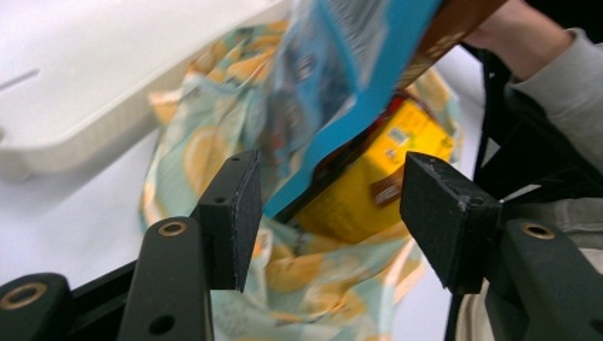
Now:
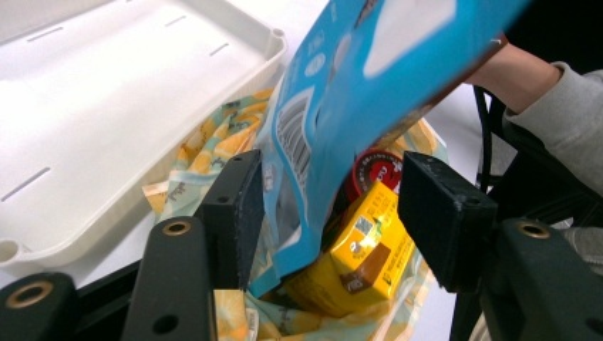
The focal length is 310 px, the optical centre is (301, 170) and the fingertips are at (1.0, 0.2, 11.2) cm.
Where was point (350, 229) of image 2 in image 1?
[383, 137]
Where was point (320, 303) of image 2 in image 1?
[338, 227]
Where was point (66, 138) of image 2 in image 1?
[57, 43]
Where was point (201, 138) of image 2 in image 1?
[211, 59]
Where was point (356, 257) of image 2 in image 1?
[392, 162]
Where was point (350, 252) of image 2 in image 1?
[385, 157]
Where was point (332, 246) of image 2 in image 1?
[365, 150]
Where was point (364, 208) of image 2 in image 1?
[397, 120]
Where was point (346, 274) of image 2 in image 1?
[378, 182]
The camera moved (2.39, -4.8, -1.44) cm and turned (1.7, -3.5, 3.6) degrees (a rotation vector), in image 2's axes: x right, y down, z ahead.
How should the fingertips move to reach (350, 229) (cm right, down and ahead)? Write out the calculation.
Same point in image 1: (383, 137)
Lens distortion: small
Corrected for the turn = (383, 137) rotated by (-1.7, 3.5, -3.6) degrees = (401, 140)
Parallax in y = 140 - 229 = -89 px
Pixels from centre = 140 - 170 = -30 px
Depth = (focal length · move down - pixels from centre · move ahead) / parallax = (310 · (-4.8) - (-30) · (-1.44)) / (-89) = (-1488 - 43.2) / (-89) = -1531.2 / (-89) = 17.2 cm
Right of the camera = (x - centre x) · depth / focal length = (350 - 301) · 17.2 / 310 = 2.7 cm
Down from the camera = (y - centre y) · depth / focal length = (229 - 170) · 17.2 / 310 = 3.3 cm
Offset = (right, down, depth) - fingertips = (2.7, 3.3, 17.2) - (1.0, 0.2, 11.2) = (1.7, 3.1, 6.0) cm
Between the fingers? no
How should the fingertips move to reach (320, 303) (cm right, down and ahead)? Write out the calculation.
Same point in image 1: (338, 227)
Lens distortion: small
Corrected for the turn = (338, 227) rotated by (-1.7, 3.5, -3.6) degrees = (362, 234)
Parallax in y = 234 - 303 = -69 px
Pixels from centre = 234 - 170 = 64 px
Depth = (focal length · move down - pixels from centre · move ahead) / parallax = (310 · (-4.8) - 64 · (-1.44)) / (-69) = (-1488 - (-92.16)) / (-69) = -1395.84 / (-69) = 20.2 cm
Right of the camera = (x - centre x) · depth / focal length = (320 - 301) · 20.2 / 310 = 1.2 cm
Down from the camera = (y - centre y) · depth / focal length = (303 - 170) · 20.2 / 310 = 8.7 cm
Offset = (right, down, depth) - fingertips = (1.2, 8.7, 20.2) - (1.0, 0.2, 11.2) = (0.2, 8.5, 9.0) cm
Between the fingers? no
